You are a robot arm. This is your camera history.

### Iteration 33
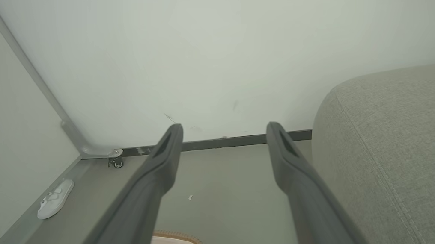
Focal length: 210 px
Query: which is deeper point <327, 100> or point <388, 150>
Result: Point <327, 100> is deeper.
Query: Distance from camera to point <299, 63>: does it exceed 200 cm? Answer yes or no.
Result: No
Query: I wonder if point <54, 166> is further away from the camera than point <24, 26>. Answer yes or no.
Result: Yes
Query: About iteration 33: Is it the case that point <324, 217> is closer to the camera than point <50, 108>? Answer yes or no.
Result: Yes

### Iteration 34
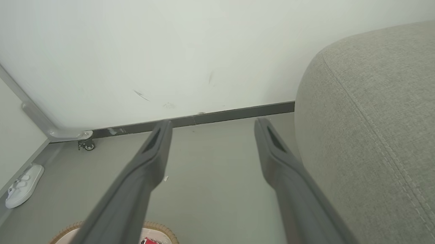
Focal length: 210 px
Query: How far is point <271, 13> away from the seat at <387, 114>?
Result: About 40.7 cm.
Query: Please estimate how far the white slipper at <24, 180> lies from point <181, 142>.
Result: About 58.8 cm apart.

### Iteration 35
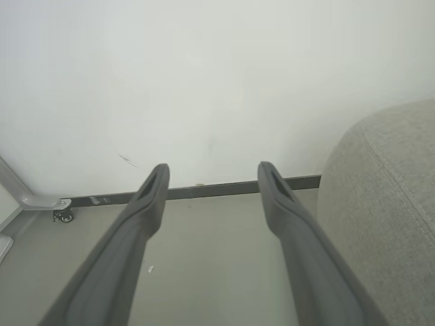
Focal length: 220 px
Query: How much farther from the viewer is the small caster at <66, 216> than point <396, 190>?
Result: About 52.4 cm.
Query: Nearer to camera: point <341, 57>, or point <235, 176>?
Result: Should be point <341, 57>.
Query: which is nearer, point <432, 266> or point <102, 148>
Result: Point <432, 266> is closer to the camera.

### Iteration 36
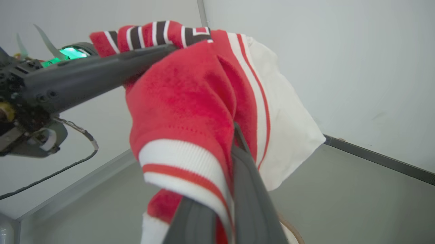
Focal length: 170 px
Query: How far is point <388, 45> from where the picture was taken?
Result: Estimated at 37.8 cm.
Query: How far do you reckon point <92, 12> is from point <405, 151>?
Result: Straight line: 100.3 cm.
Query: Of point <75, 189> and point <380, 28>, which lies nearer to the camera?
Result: Going with point <380, 28>.

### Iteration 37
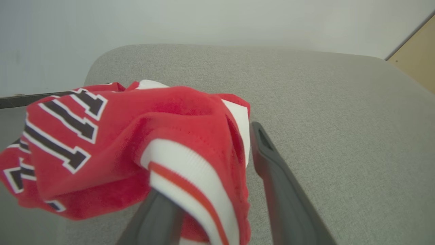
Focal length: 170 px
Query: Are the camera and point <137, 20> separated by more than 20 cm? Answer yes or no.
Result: Yes
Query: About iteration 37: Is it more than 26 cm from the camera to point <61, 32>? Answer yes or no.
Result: Yes
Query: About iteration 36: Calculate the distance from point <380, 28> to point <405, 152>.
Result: It's about 35.3 cm.
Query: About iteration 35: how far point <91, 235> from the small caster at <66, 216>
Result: Roughly 14.0 cm.
